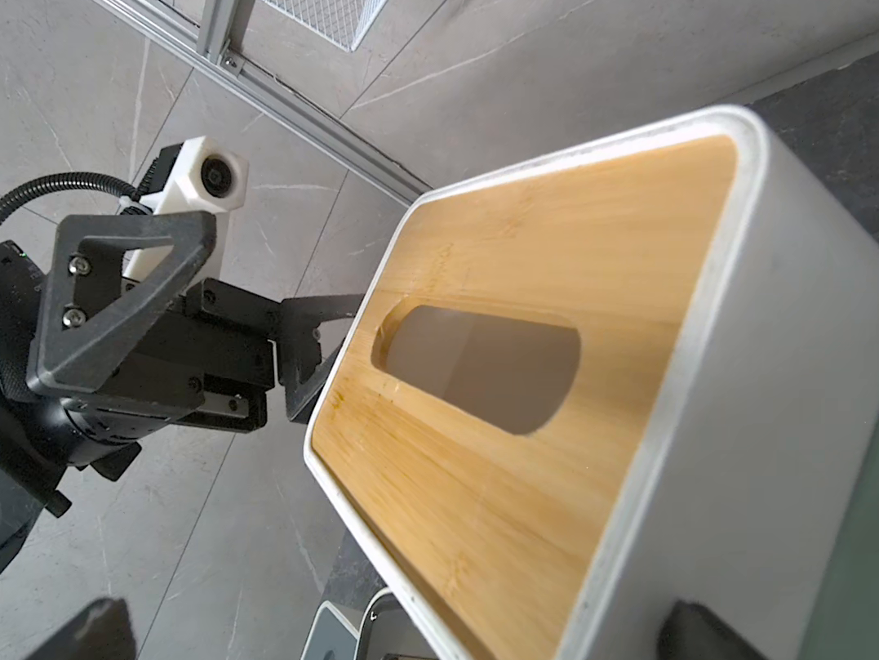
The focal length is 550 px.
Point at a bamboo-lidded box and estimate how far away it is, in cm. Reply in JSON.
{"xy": [593, 423], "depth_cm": 10.7}
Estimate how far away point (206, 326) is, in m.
0.279
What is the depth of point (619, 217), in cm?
12.1
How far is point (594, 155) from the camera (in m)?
0.138
